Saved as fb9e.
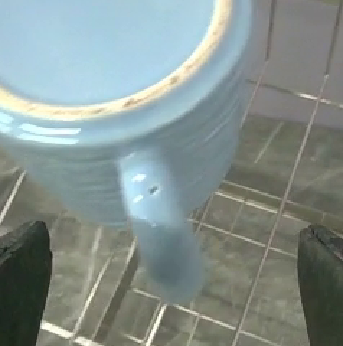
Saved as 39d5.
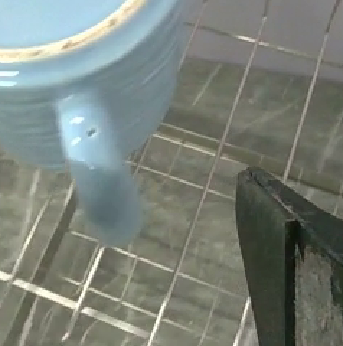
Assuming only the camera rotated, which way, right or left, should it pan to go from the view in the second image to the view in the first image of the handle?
Left.
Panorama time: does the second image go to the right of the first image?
Yes.
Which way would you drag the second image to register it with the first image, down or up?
Down.
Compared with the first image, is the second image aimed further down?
Yes.
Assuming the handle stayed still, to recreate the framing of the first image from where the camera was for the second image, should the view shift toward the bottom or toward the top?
Toward the top.
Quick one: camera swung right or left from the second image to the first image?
Left.
